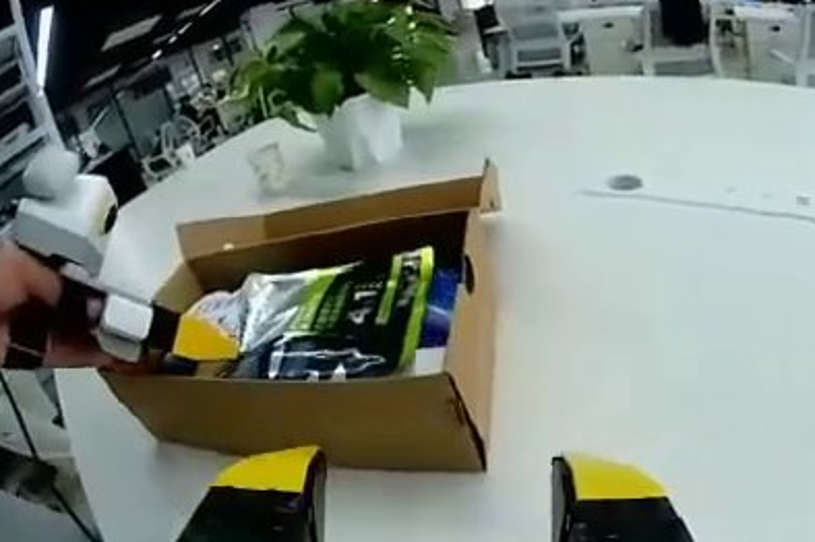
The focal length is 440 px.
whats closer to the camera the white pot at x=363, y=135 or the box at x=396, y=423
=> the box
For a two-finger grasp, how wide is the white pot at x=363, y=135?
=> 14.0 centimeters
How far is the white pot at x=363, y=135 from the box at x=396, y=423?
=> 59.0 centimeters
